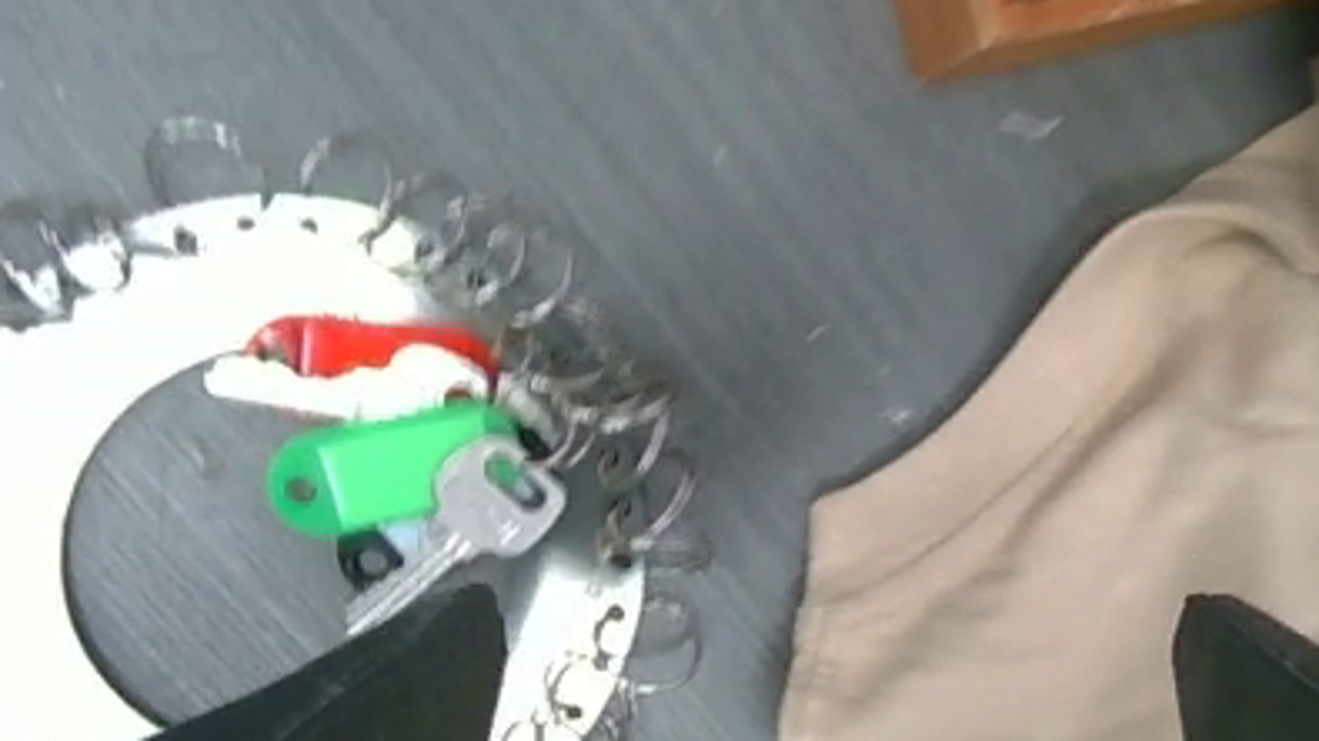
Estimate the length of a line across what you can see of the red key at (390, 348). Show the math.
Real size ≈ 4.8 cm
Opposite edges: (249, 341), (495, 354)
Apparent size = sqrt((495 - 249)^2 + (354 - 341)^2) = 246 px
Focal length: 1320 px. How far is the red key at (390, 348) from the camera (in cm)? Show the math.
Distance from the camera = focal length * real size / apparent size = 1320 * 4.8 / 246 = 25.8 cm
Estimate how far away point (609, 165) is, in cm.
27.6
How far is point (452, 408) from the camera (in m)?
0.266
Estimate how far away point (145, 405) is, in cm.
25.7
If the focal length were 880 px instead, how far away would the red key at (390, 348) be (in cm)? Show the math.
Distance from the camera = focal length * real size / apparent size = 880 * 4.8 / 246 = 17.2 cm
